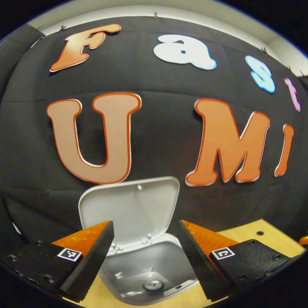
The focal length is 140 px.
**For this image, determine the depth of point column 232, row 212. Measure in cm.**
~51.5 cm

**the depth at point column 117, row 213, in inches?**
~8.6 in

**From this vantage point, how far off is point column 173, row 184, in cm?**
~27.8 cm

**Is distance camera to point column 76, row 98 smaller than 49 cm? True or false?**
True

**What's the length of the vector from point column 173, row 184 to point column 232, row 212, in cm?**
~47.5 cm

